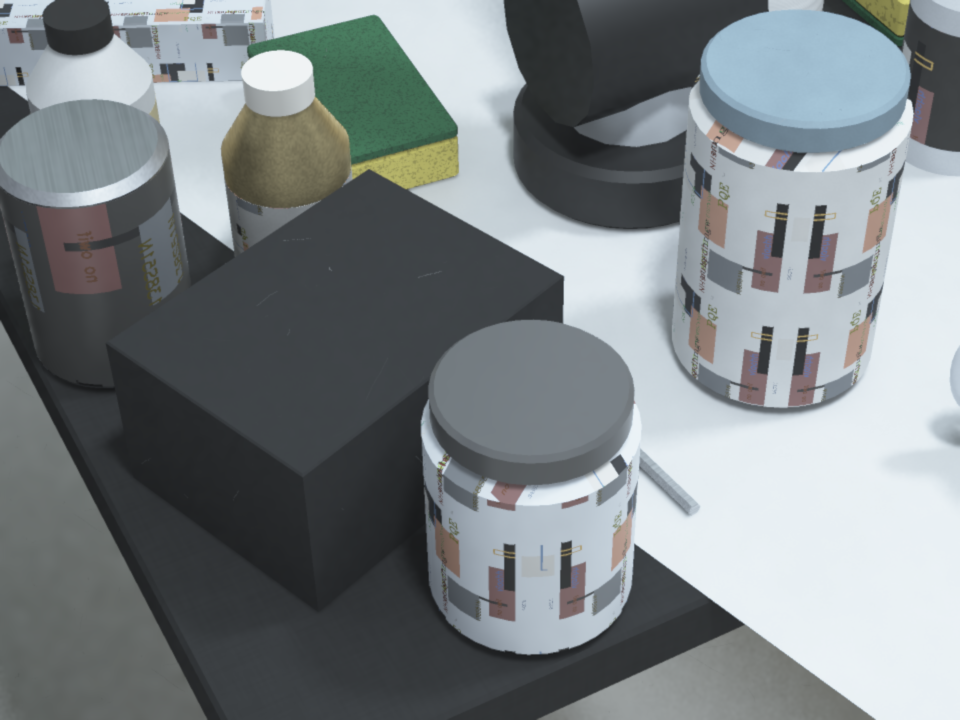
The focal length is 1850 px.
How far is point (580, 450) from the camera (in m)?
0.64
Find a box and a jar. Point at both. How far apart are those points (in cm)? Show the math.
Box: at (315, 378), depth ≈ 71.4 cm
Jar: at (531, 485), depth ≈ 65.0 cm
Difference across the image ≈ 9.0 cm
Depth difference = 71.4 - 65.0 = 6.4 cm
Total distance = sqrt(difference across the image^2 + depth difference^2) = sqrt(9.0^2 + 6.4^2) = 11.0 cm
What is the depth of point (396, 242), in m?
0.77
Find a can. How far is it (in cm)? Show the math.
Pixel: (90, 229)
Edges: (13, 256), (182, 229)
Size in the image = sqrt((182 - 13)^2 + (256 - 229)^2) = 171 px
Actual size ≈ 7.2 cm
Depth = focal length * actual size / size in the image = 1850 * 7.2 / 171 = 77.9 cm
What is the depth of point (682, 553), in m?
0.75
